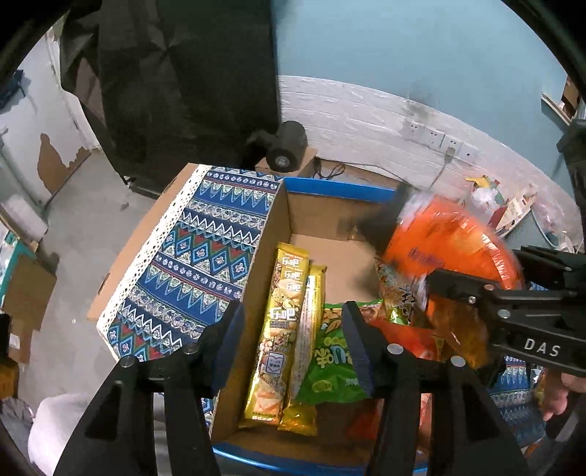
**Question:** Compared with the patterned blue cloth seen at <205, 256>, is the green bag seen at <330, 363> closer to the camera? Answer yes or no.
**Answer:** Yes

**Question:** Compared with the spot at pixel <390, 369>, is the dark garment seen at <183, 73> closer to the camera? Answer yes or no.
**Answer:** No

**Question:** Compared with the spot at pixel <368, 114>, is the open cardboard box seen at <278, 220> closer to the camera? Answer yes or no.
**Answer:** Yes

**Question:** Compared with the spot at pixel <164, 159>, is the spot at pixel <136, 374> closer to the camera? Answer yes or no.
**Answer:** Yes

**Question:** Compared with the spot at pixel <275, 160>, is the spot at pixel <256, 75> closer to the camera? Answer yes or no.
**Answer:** Yes

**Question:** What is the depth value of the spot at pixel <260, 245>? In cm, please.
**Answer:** 22

